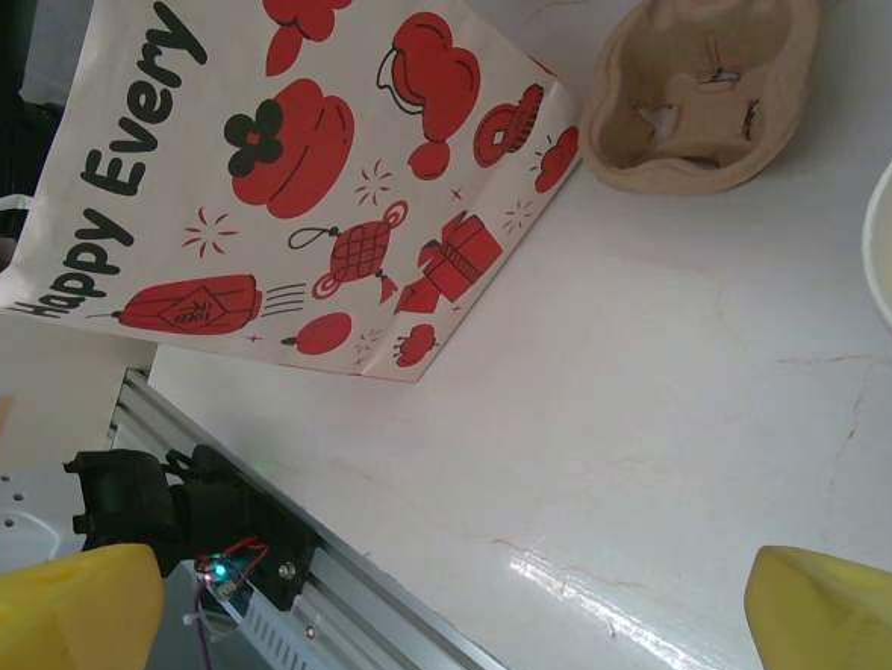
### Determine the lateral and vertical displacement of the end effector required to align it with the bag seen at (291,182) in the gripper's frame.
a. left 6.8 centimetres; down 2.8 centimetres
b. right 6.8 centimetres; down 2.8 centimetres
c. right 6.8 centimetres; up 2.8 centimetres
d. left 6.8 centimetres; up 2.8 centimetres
d

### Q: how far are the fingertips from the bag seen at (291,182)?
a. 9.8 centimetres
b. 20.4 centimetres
b

